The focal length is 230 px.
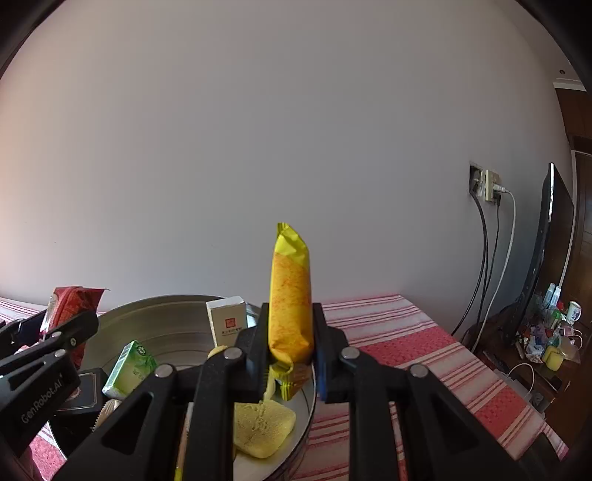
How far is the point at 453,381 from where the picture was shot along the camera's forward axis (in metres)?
0.19

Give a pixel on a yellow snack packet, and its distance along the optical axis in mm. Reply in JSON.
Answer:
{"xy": [291, 296], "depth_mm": 108}

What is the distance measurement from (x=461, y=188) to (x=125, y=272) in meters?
0.67

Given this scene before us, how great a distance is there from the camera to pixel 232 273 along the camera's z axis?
1.098ft

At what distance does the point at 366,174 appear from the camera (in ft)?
1.08

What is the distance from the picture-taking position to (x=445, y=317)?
0.49m

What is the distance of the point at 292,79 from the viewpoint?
0.858 ft

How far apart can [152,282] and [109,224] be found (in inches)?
4.71

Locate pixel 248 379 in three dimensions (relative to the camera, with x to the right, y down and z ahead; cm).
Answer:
(-1.5, 4.6, 7.3)

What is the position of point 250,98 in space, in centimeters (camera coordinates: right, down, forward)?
(-5.4, -21.6, 26.1)

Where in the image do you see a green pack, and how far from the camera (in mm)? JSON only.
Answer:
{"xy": [130, 366], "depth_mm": 147}

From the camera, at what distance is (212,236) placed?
1.024 ft

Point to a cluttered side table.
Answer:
(548, 340)

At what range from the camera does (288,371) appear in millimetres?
90

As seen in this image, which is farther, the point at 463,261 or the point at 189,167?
the point at 463,261

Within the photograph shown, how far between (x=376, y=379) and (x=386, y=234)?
0.34 metres

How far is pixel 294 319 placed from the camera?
0.326 ft

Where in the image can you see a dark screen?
[548, 252]

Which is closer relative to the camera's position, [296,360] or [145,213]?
[296,360]

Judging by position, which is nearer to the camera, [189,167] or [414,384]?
[414,384]

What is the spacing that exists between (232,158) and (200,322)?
0.22m
